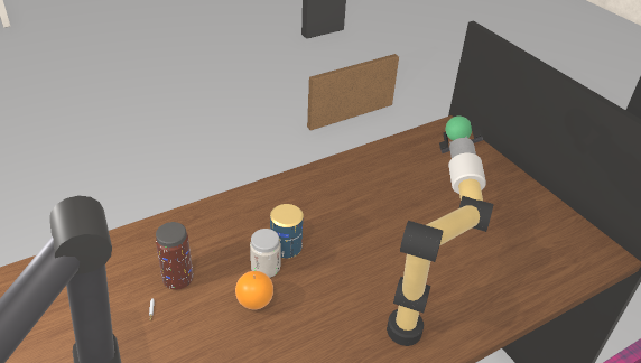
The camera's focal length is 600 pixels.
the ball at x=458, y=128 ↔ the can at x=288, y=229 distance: 0.43 m
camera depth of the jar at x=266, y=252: 1.30 m
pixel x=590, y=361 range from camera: 1.70 m
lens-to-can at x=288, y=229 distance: 1.33 m
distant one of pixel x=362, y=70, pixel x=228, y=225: Pixel x=362, y=70
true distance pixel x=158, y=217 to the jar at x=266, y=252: 0.34 m
